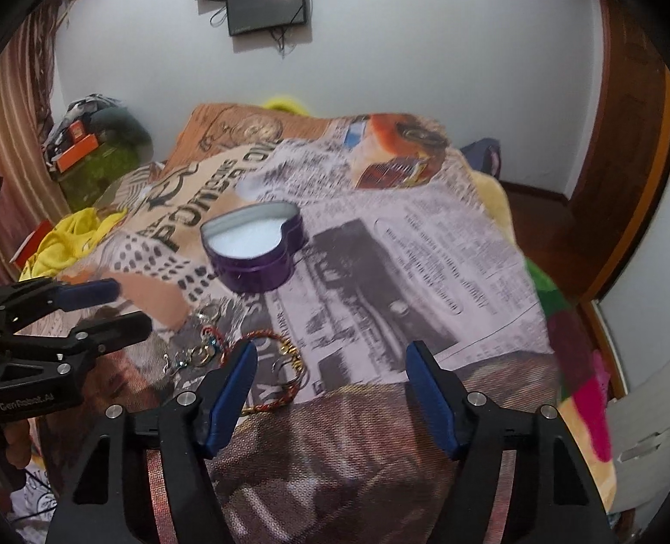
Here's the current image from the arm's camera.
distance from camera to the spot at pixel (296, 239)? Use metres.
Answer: 0.245 m.
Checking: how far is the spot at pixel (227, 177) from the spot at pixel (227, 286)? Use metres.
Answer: 0.215 m.
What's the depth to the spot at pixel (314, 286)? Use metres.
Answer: 0.209 m.
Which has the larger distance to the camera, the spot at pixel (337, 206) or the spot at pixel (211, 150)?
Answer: The spot at pixel (211, 150).
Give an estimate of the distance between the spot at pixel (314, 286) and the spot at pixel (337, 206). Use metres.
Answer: 0.128 m.
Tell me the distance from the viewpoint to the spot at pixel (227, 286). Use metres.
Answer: 0.215 m.
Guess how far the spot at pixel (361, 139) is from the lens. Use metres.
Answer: 0.634 m.
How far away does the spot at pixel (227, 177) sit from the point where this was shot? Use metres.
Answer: 0.353 m.
